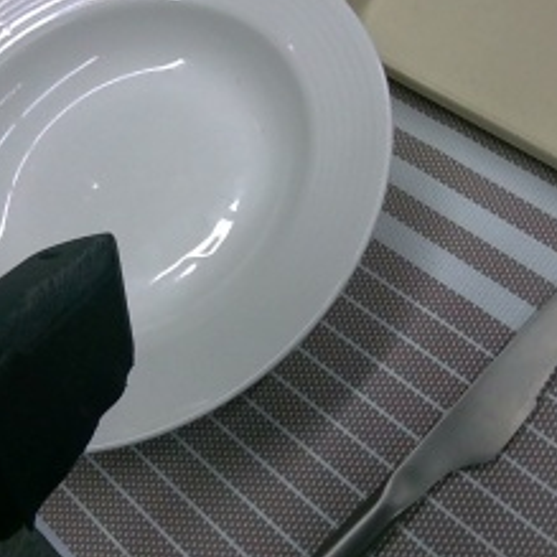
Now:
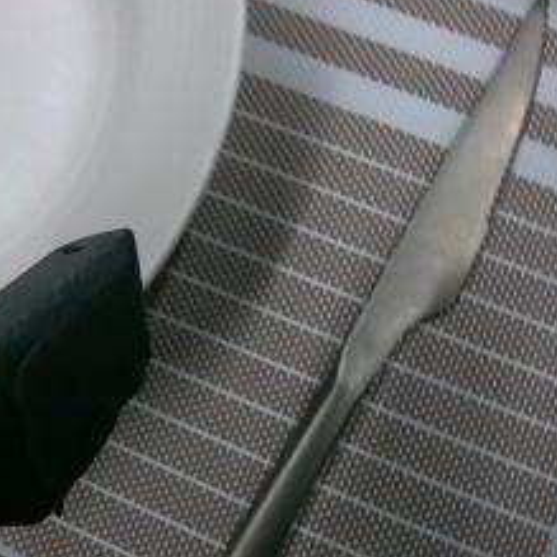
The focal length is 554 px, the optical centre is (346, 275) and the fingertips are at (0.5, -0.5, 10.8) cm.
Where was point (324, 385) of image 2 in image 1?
[368, 500]
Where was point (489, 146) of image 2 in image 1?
[550, 338]
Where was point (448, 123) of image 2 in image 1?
[520, 311]
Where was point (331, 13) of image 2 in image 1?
[446, 208]
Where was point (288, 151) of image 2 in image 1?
[387, 302]
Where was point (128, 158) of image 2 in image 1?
[270, 282]
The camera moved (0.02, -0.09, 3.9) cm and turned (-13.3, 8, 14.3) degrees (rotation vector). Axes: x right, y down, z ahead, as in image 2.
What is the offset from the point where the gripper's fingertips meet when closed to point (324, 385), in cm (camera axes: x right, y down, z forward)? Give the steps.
Same point in image 1: (368, 500)
Lens distortion: small
With the camera's turn undone = (368, 500) rotated by (13.3, -8, -14.3) degrees = (328, 360)
Shift in y = 360 - 385 = -25 px
Pixels from centre = 360 - 275 = 85 px
Depth = (focal length · move down - pixels from centre · move ahead) / shift = (554 · (-0.09) - 85 · 3.9) / (-25) = (-49.86 - 331.5) / (-25) = -381.36 / (-25) = 15.3 cm
Right of the camera = (x - centre x) · depth / focal length = (324 - 346) · 15.3 / 554 = -0.6 cm
Down from the camera = (y - centre y) · depth / focal length = (385 - 275) · 15.3 / 554 = 3.0 cm
From the fingertips = (right, down, depth) - fingertips = (-0.6, 3.0, 15.3) - (0.5, -0.5, 10.8) = (-1.1, 3.5, 4.5) cm
Between the fingers? no
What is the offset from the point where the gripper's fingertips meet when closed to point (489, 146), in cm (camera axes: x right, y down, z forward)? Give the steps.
Same point in image 1: (550, 338)
Lens distortion: small
With the camera's turn undone = (550, 338) rotated by (13.3, -8, -14.3) degrees = (461, 168)
Shift in x = 461 - 489 = -28 px
Pixels from centre = 461 - 346 = 115 px
Depth = (focal length · move right - pixels from centre · move ahead) / shift = (554 · 0.02 - 115 · 3.9) / (-28) = (11.08 - 448.5) / (-28) = -437.42 / (-28) = 15.6 cm
Right of the camera = (x - centre x) · depth / focal length = (489 - 346) · 15.6 / 554 = 4.0 cm
Down from the camera = (y - centre y) · depth / focal length = (146 - 275) · 15.6 / 554 = -3.6 cm
From the fingertips = (right, down, depth) - fingertips = (4.0, -3.6, 15.6) - (0.5, -0.5, 10.8) = (3.5, -3.1, 4.8) cm
Between the fingers? no
